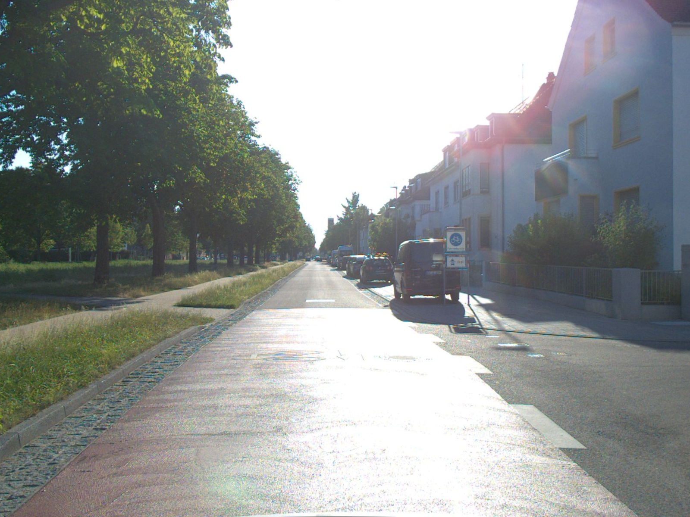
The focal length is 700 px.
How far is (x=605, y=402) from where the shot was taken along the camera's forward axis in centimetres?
746

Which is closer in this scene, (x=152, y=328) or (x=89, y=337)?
(x=89, y=337)

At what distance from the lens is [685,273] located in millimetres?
16041

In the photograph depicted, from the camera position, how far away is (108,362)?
8560 mm

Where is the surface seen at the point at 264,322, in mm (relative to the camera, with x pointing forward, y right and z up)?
(15494, -1791, -1353)

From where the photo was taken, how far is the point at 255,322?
15.6 m

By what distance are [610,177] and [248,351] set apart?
57.7 feet

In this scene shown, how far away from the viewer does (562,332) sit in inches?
558

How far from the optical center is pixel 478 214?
40.2 m

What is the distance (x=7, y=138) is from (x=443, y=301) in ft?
52.7

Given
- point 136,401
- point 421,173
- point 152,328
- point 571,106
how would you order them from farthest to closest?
point 421,173 → point 571,106 → point 152,328 → point 136,401

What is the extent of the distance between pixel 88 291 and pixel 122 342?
1428 cm

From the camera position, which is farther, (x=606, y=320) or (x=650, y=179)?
(x=650, y=179)

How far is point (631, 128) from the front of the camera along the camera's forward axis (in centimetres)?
2256

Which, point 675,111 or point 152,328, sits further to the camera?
point 675,111

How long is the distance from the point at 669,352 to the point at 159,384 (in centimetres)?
793

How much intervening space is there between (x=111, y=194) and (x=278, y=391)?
66.0ft

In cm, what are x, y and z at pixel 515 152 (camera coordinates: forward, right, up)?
(3864, 944, 561)

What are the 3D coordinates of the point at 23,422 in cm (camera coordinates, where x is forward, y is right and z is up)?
(585, -272, -132)

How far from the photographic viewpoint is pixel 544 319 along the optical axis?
16.2 m

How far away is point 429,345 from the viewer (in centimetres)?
1137

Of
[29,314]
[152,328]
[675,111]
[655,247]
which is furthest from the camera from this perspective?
[675,111]

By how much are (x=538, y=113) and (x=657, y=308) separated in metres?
25.5
